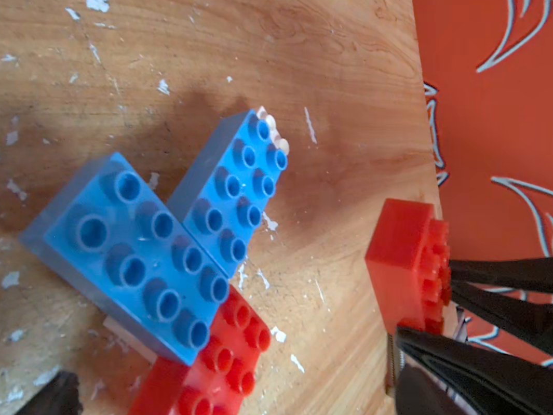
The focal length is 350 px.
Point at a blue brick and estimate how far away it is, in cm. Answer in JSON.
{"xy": [217, 201], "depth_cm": 13.2}
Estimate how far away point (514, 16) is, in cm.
50.2
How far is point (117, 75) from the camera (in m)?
0.149
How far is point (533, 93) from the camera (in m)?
0.498
